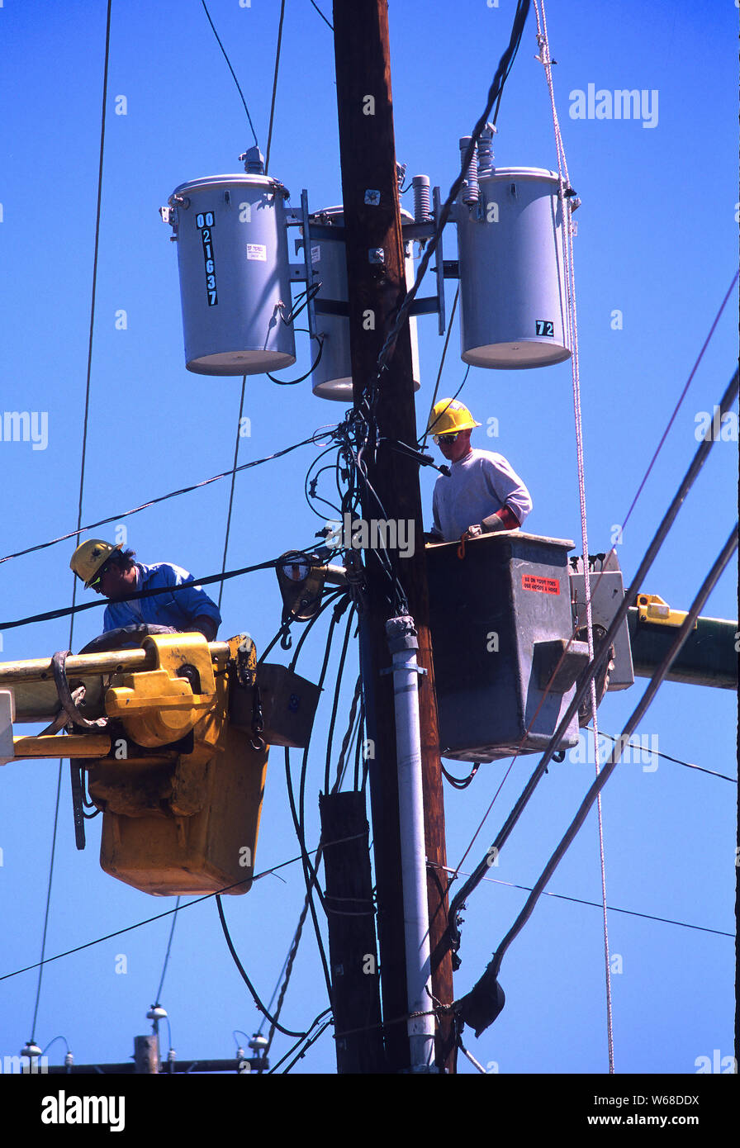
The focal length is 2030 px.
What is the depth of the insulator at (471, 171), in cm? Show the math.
Opposite edges: (467, 136), (470, 206)
Physical size ≈ 39.4 cm
Size in pixels = sqrt((470 - 467)^2 + (206 - 136)^2) = 70 px
Depth = focal length * physical size / size in pixels = 2030 * 39.4 / 70 = 1142.6 cm
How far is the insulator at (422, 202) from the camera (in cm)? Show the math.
Opposite edges: (420, 175), (422, 223)
Physical size ≈ 27.3 cm
Size in pixels = sqrt((422 - 420)^2 + (223 - 175)^2) = 48 px
Depth = focal length * physical size / size in pixels = 2030 * 27.3 / 48 = 1154.6 cm
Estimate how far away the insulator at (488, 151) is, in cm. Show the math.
Opposite edges: (488, 123), (485, 171)
Physical size ≈ 27.5 cm
Size in pixels = sqrt((488 - 485)^2 + (171 - 123)^2) = 48 px
Depth = focal length * physical size / size in pixels = 2030 * 27.5 / 48 = 1163.0 cm
